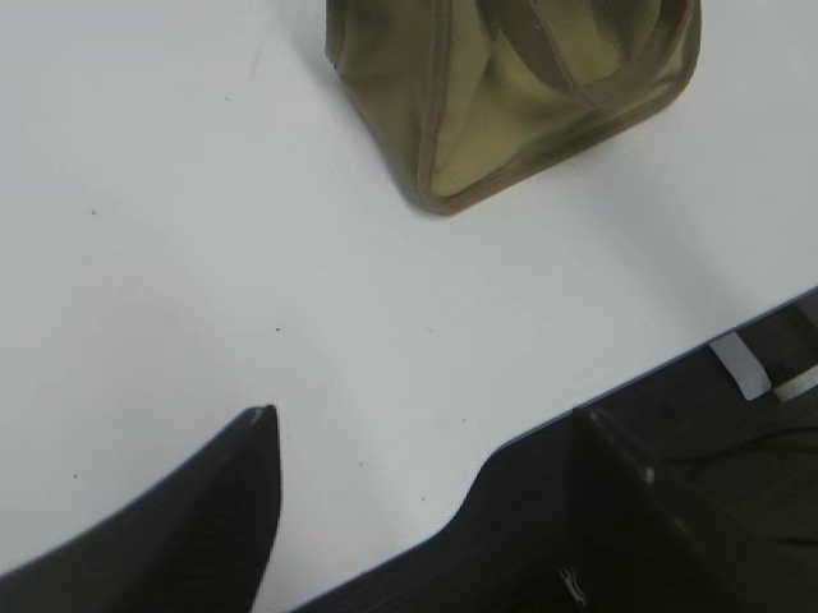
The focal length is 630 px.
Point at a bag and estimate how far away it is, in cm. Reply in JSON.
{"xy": [478, 92], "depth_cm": 31.0}
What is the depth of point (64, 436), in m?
0.307
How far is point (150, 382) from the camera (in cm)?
32.1
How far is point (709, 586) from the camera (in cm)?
6.6
